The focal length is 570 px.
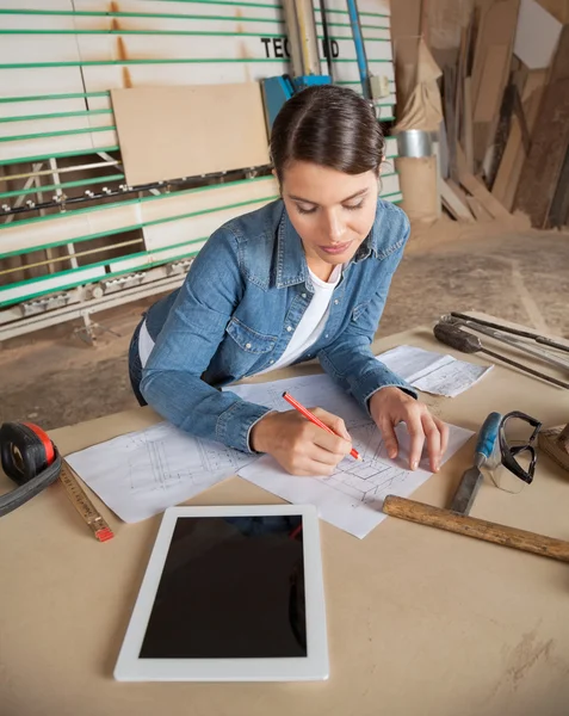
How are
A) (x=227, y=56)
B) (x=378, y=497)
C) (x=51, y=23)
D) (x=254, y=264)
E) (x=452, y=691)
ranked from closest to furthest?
(x=452, y=691), (x=378, y=497), (x=254, y=264), (x=51, y=23), (x=227, y=56)

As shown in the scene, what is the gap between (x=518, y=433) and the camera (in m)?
1.01

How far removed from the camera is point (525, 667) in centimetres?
60

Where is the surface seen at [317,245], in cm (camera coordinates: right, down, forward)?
(6, -21, 107)

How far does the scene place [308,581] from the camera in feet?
2.32

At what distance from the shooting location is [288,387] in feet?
4.09

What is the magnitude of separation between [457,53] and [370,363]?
6009mm

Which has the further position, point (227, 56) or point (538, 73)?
point (538, 73)

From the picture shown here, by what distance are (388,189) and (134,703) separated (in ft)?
17.2

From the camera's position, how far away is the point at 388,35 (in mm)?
5062

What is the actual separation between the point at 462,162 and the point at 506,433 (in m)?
5.72

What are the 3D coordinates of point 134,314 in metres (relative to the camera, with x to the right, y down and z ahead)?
(-1.04, -0.30, 3.96)

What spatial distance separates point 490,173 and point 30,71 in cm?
478

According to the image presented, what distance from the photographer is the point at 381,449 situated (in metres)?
1.01

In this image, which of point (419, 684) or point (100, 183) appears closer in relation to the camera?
point (419, 684)

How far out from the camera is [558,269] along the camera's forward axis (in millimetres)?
4371

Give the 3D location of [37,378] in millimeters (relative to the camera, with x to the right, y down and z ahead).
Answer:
(-1348, 114, 3125)

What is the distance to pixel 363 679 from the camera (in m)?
0.59

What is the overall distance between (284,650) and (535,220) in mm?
5918

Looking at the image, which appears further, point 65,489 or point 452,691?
point 65,489

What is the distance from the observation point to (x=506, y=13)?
19.0 feet

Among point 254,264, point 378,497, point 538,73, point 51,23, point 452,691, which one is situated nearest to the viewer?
point 452,691

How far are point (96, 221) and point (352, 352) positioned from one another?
2.65 meters
